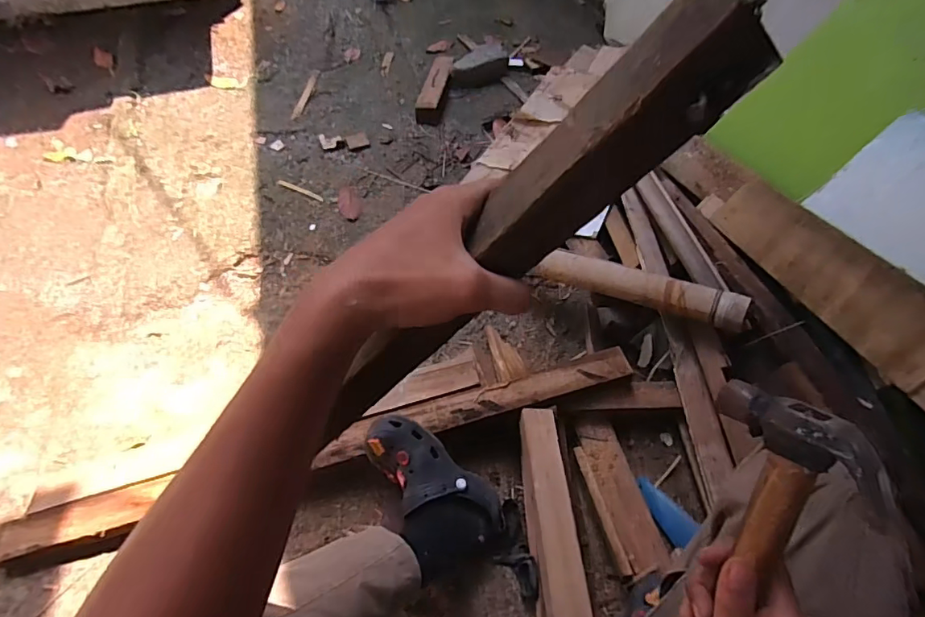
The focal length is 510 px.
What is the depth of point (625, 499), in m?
0.825
